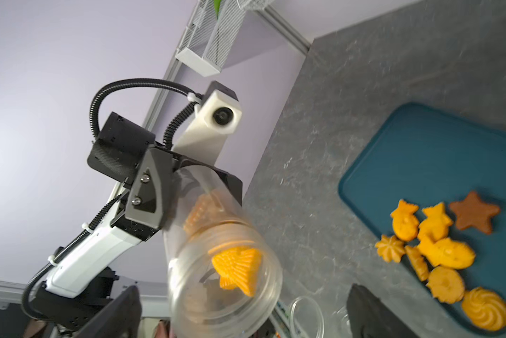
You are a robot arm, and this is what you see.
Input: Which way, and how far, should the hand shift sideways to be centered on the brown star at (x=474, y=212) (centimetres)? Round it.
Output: 30 centimetres to the right, more or less.
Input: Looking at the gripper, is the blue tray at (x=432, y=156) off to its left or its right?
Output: Right, as far as I can tell.
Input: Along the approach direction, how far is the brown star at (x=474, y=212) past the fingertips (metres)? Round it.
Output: 0.19 metres.
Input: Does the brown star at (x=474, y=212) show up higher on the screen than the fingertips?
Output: Yes.
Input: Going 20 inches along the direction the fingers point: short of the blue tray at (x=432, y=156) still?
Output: no
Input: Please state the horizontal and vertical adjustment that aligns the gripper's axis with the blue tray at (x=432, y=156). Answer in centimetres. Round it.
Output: Move 31 centimetres to the right and 7 centimetres down.
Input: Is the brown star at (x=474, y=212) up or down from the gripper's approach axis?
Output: It's down.
